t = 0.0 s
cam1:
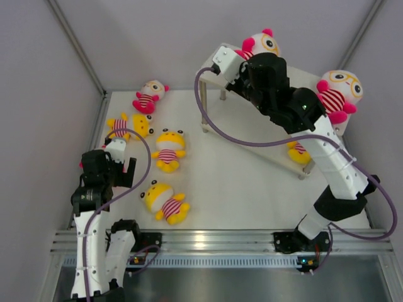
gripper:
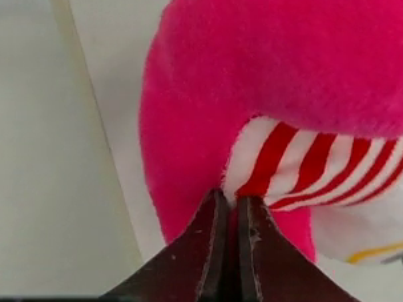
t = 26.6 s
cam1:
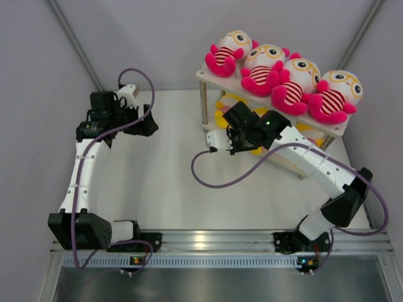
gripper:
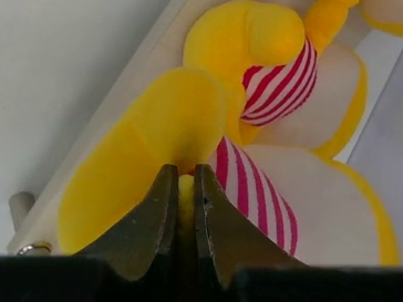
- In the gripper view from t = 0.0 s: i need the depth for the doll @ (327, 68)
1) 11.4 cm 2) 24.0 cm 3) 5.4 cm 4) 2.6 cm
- 1) 11.4 cm
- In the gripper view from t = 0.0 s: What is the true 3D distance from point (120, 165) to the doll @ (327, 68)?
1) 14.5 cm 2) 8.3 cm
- 1) 14.5 cm
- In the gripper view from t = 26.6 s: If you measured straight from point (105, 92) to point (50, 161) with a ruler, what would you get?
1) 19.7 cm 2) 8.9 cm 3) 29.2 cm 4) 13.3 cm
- 2) 8.9 cm
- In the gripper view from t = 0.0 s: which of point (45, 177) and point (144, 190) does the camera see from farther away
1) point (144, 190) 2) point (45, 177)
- 2) point (45, 177)
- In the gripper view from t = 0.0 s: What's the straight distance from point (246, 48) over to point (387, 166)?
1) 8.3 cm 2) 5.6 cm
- 2) 5.6 cm
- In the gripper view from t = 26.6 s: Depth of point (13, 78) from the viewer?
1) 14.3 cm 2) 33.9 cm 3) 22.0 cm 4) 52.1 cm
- 2) 33.9 cm
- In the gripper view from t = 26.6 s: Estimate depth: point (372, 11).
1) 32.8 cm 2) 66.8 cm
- 1) 32.8 cm
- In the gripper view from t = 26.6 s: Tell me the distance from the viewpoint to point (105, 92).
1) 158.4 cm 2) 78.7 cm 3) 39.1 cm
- 3) 39.1 cm
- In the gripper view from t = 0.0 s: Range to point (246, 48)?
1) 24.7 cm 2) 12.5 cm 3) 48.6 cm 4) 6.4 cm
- 2) 12.5 cm
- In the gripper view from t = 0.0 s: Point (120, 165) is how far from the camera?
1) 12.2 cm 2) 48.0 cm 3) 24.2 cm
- 3) 24.2 cm
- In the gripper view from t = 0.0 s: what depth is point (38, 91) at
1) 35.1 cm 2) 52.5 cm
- 2) 52.5 cm
